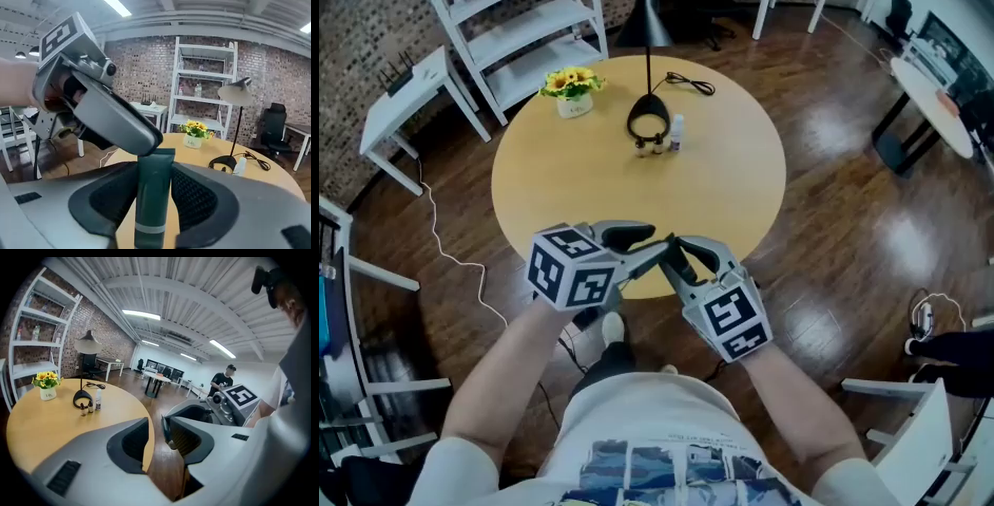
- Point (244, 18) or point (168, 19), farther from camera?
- Point (168, 19)
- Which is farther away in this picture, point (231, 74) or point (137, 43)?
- Point (137, 43)
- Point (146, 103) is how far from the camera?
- 2.33 m
